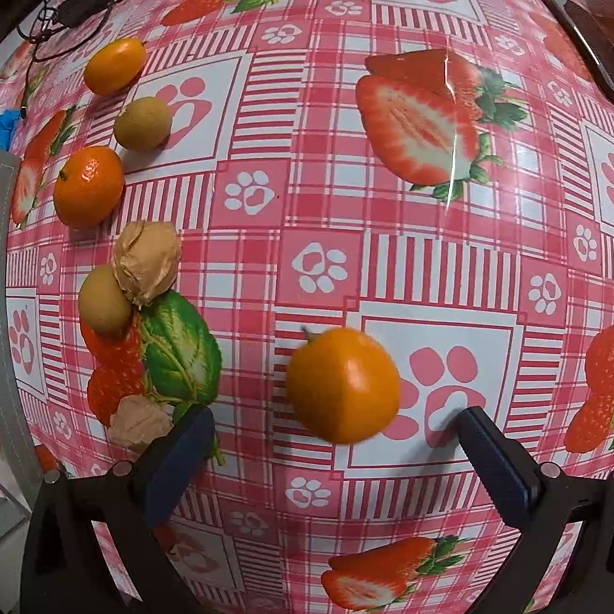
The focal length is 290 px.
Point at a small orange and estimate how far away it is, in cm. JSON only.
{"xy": [344, 380], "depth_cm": 8.8}
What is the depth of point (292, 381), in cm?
9.7
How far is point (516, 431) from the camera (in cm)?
11.1
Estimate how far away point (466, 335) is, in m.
0.10
